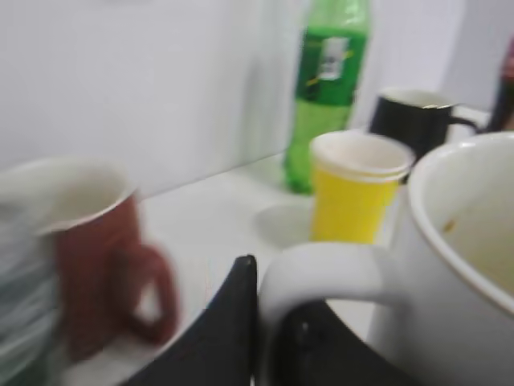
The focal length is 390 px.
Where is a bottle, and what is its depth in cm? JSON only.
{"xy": [338, 26], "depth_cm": 32.3}
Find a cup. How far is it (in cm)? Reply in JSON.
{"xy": [359, 168], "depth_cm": 25.8}
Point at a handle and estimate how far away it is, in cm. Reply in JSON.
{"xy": [140, 265], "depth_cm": 19.8}
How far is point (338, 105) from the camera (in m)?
0.35
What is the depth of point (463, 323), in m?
0.06
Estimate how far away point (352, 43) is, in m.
0.33
